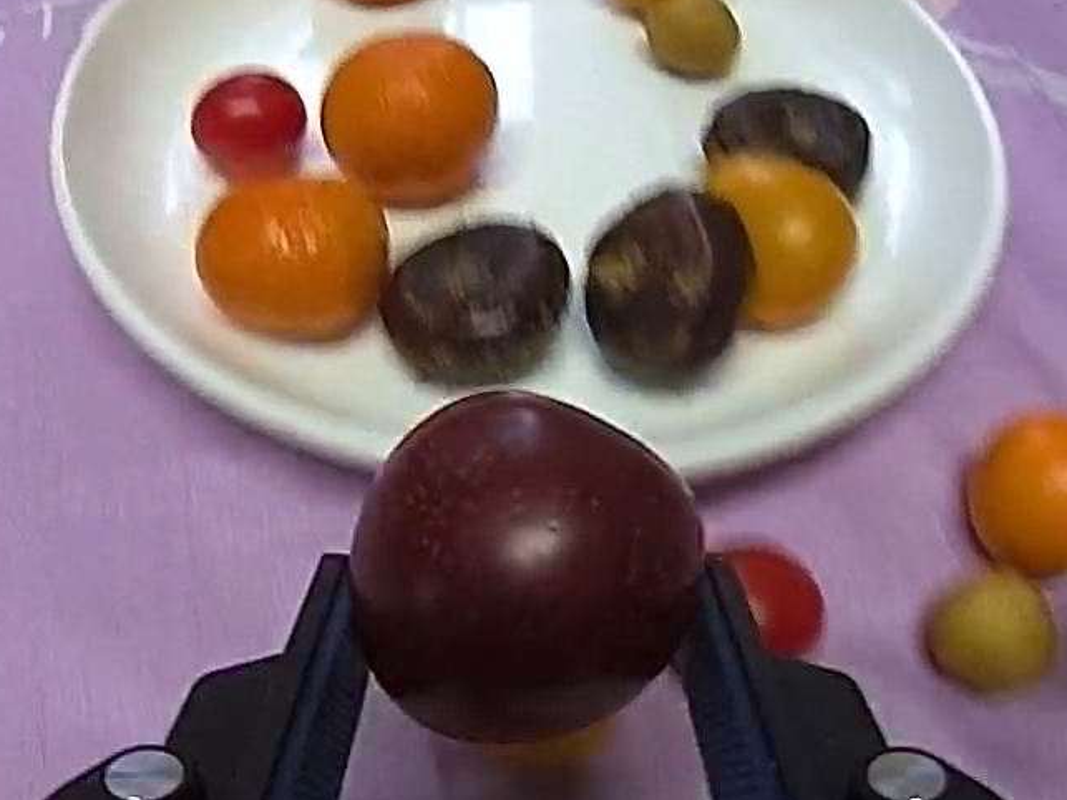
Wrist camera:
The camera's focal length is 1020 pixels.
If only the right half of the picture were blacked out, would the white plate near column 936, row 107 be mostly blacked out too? yes
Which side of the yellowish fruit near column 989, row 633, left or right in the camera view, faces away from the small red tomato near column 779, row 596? right
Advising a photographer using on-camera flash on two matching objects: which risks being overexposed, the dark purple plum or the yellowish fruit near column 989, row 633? the dark purple plum
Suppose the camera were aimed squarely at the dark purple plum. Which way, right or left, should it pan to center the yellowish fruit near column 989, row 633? right
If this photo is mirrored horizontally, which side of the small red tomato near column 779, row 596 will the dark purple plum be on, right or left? right
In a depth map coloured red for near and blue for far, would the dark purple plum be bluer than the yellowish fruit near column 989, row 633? no
